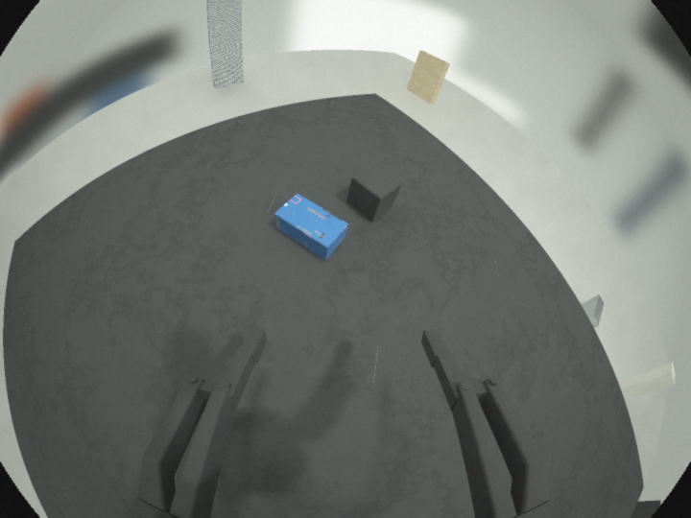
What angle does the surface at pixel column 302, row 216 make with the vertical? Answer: 90°
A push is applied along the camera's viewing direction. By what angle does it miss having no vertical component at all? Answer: 59°
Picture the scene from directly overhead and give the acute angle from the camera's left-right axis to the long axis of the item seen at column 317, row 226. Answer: 33°
